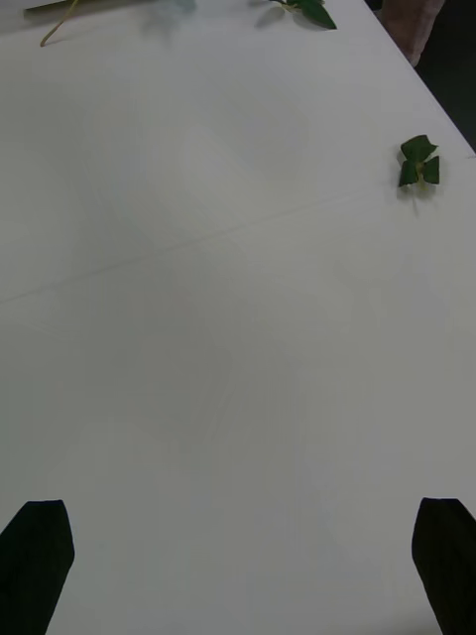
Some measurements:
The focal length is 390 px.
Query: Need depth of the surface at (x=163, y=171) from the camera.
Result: 51.7 cm
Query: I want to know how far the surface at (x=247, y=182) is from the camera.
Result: 50.4 cm
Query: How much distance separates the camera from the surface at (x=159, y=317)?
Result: 44.2 cm
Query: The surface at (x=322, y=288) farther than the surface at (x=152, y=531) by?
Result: 7.9 cm
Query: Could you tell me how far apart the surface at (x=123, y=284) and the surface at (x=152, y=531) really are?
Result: 26.5 cm
